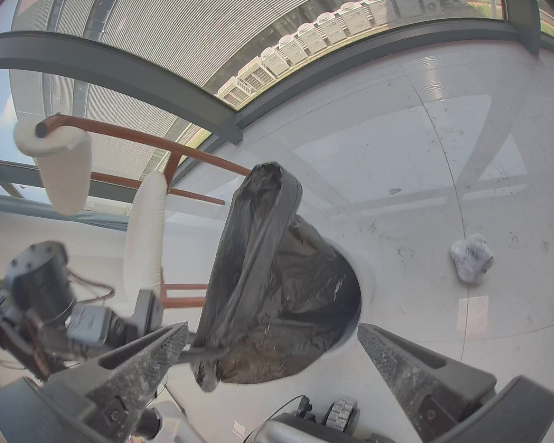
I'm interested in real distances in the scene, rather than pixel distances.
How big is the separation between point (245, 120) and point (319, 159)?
0.488 m

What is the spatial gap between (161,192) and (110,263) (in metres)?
2.555

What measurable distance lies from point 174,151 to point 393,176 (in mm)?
578

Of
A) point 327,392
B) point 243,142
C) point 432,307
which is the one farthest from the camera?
point 243,142

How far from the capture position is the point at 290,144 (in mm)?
673

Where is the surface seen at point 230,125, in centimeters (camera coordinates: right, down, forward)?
(-23.0, -48.9, 83.9)

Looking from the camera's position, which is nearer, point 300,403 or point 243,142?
point 300,403

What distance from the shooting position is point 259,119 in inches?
32.37

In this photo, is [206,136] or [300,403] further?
[206,136]

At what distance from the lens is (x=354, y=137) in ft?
1.693

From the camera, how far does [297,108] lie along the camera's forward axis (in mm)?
677

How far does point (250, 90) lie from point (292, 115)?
277mm

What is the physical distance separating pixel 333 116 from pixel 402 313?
64.8cm

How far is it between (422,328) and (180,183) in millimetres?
1595

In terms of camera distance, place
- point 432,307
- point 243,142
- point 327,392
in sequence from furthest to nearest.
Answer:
point 243,142
point 327,392
point 432,307

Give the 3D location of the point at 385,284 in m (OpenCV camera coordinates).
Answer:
(0.286, 0.159, 0.405)

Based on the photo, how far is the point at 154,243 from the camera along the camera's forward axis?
0.311m

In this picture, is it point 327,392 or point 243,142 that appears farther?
point 243,142

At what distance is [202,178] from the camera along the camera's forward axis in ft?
3.531

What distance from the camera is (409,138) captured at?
412 mm

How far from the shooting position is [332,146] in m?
0.561

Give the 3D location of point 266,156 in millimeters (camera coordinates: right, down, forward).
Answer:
(-45, -277, 747)

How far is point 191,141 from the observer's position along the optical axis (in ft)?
3.483
